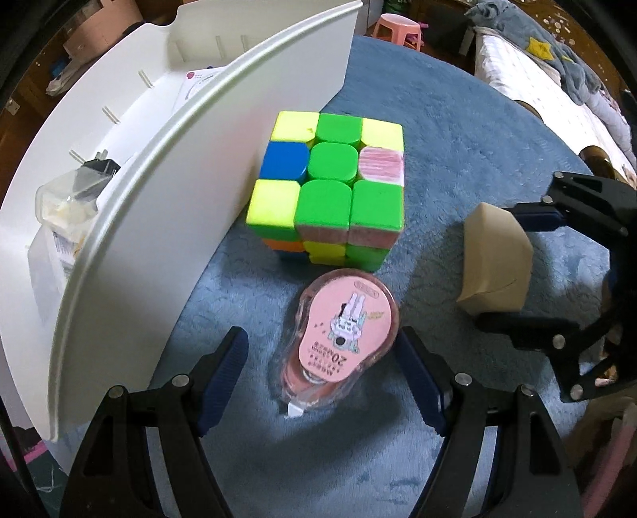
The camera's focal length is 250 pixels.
How much is the distance from the surface at x=257, y=345 to the surface at x=481, y=418?
A. 57mm
B. 107mm
C. 31mm
Answer: B
Estimate the distance from the camera to the surface at x=296, y=338.
A. 201mm
B. 111mm
Answer: B
The surface at x=481, y=418 is how far from the camera?
A. 72mm
B. 51mm
Answer: B
